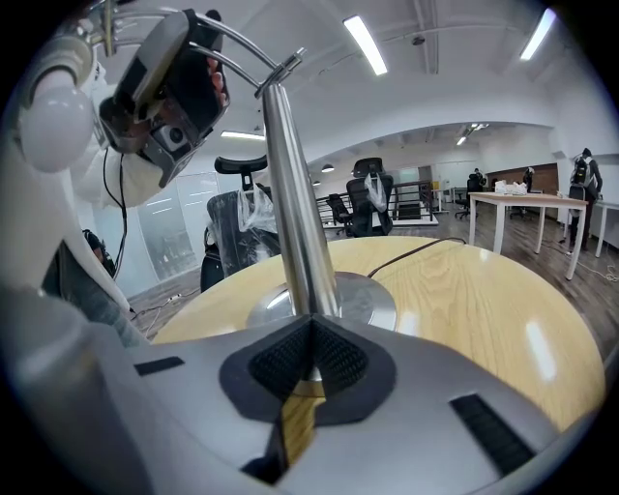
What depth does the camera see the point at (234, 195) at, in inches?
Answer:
The depth is 31.6 in.
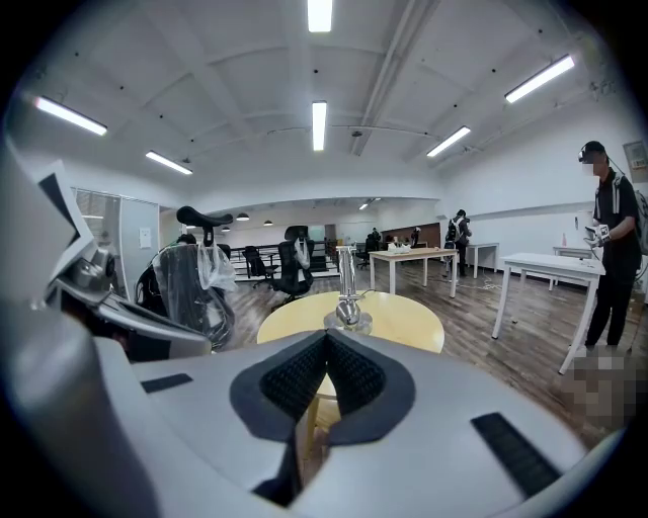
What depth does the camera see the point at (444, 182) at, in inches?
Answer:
The depth is 147.1 in.
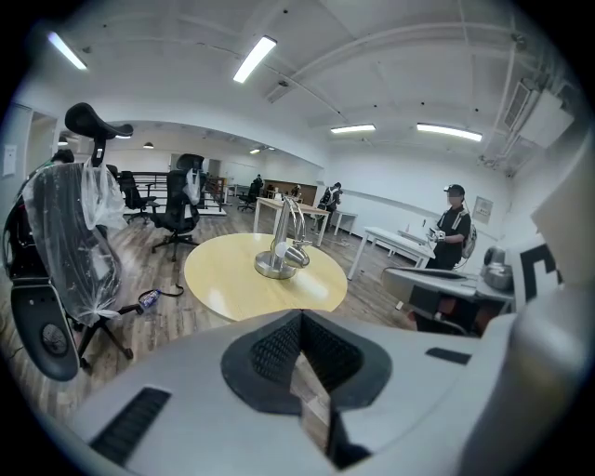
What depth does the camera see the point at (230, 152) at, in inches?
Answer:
The depth is 172.0 in.
